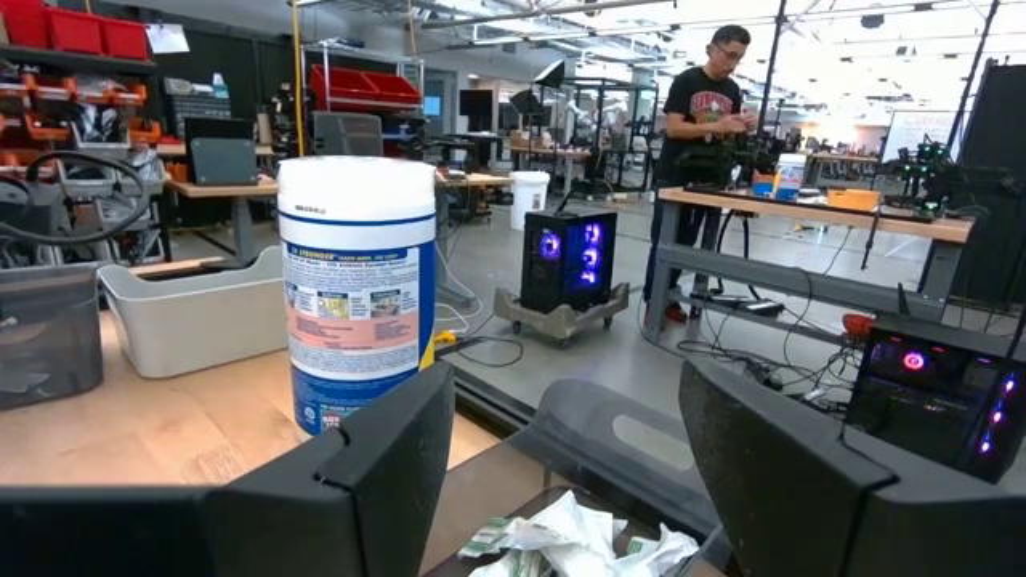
Can you tell whether the PC tower near (568, 238) is broader than 70 cm? (yes/no) No
What's the camera depth reading for the PC tower near (568, 238) in centimeters? Just the number. 234
What is the Euclidean distance between the PC tower near (568, 238) and the white tub near (197, 322) in centimeters? Just the number. 195
